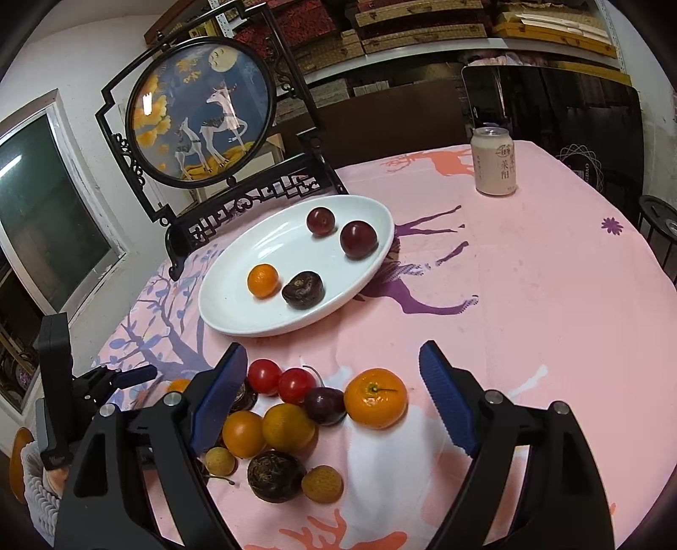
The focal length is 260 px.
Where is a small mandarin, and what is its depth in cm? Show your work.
Position in the image: (263, 280)
Edges: (257, 265), (268, 297)
Apparent size = √((268 - 257)² + (297 - 265)²) = 34 px
Actual size ≈ 3.8 cm
Depth = focal length · actual size / apparent size = 260 · 3.8 / 34 = 29.1 cm
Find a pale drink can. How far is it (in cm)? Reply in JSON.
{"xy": [494, 160], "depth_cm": 26.8}
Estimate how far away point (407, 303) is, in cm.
22.7
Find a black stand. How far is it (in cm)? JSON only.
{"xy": [203, 114], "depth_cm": 36.5}
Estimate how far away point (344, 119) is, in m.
0.987
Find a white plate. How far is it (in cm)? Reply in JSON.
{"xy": [271, 241], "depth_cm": 39.3}
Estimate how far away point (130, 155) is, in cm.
36.1
